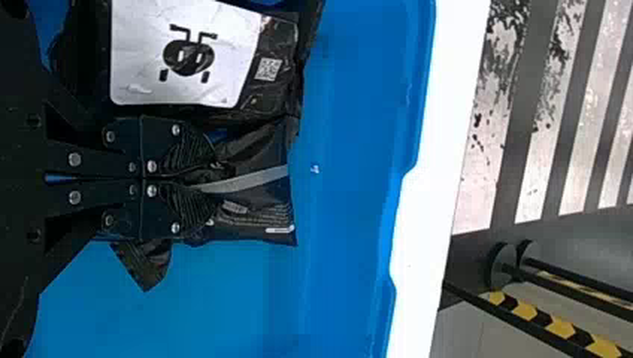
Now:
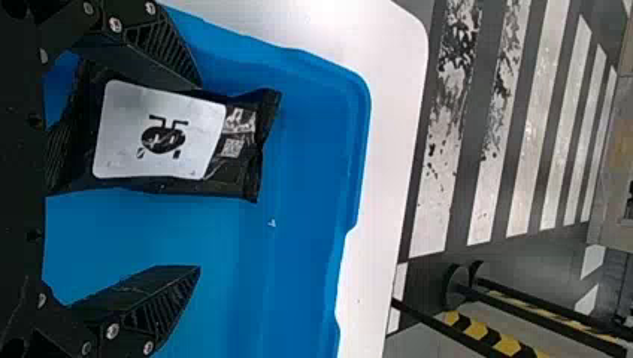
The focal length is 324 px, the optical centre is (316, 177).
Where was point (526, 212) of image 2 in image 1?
[583, 188]
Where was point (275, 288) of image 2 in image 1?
[320, 243]
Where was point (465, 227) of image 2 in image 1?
[513, 203]
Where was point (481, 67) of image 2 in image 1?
[535, 28]
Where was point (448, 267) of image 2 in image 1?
[494, 245]
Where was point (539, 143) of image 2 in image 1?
[601, 112]
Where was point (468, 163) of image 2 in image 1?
[517, 135]
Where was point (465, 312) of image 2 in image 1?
[511, 293]
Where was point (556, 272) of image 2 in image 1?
[615, 254]
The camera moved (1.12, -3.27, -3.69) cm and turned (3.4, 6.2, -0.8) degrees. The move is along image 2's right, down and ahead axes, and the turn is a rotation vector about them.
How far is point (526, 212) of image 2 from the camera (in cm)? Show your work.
In image 1: (583, 188)
Lens distortion: small
Without the rotation = (583, 188) rotated by (-3.4, -6.2, 0.8) degrees = (529, 209)
Shift in x = 529 − 526 = 3 px, too small to triangulate
Estimated depth ≈ 304.7 cm
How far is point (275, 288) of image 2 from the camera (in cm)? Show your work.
In image 1: (320, 243)
Lens distortion: small
Without the rotation = (320, 243) rotated by (-3.4, -6.2, 0.8) degrees = (284, 263)
Shift in y = 263 − 288 = -25 px
Pixels from centre = 263 − 177 = 86 px
Depth = (focal length × move down − pixels from centre × move ahead) ÷ shift = (324 × (-3.27) − 86 × (-3.69)) ÷ (-25) = (-1059.48 − (-317.34)) ÷ (-25) = -742.14 ÷ (-25) = 29.7 cm
